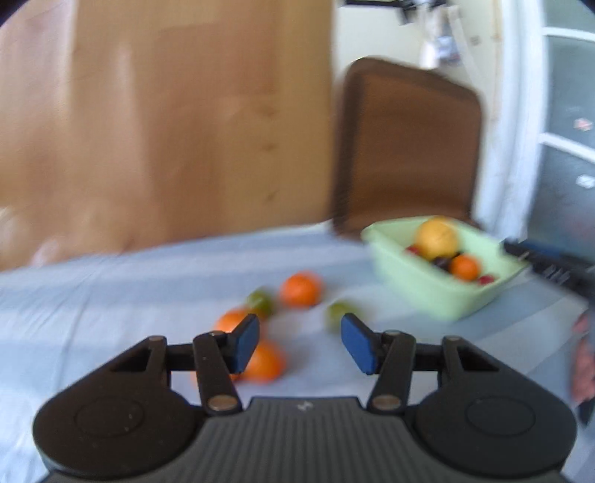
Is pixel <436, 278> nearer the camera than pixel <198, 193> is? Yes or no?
Yes.
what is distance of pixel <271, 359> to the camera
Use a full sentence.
The camera depth at pixel <271, 359> is 7.2 inches.
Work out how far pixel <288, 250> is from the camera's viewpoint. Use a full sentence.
Pixel <288, 250> has a depth from the camera of 15.6 inches.
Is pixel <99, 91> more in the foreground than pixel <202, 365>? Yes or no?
No.
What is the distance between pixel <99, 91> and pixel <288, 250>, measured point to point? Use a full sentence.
Pixel <288, 250> lies at a distance from pixel <99, 91> of about 15.1 inches.
